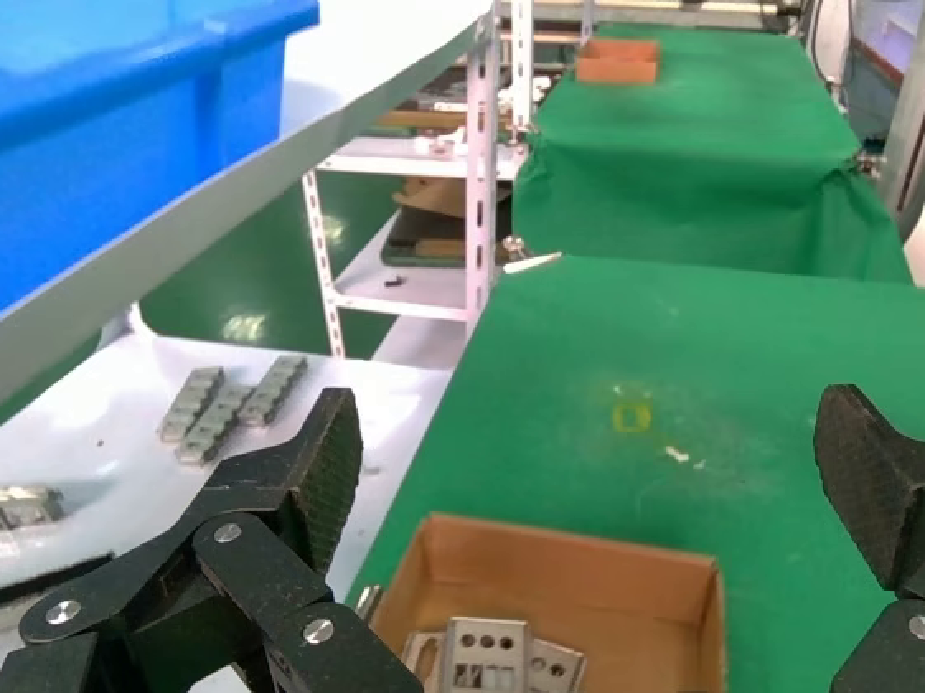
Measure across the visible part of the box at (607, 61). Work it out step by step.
Real size ≈ 17.8 cm
Edge pixels: (577, 61), (658, 61)
Size in pixels = 658 - 577 = 81 px
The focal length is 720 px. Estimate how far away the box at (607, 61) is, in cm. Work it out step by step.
Distance = focal length * real size / size in pixels = 720 * 17.8 / 81 = 158.2 cm
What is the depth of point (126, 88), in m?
0.203
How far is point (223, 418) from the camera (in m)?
0.736
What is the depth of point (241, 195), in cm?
28.7
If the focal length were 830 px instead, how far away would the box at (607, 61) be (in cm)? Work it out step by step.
Distance = focal length * real size / size in pixels = 830 * 17.8 / 81 = 182.4 cm
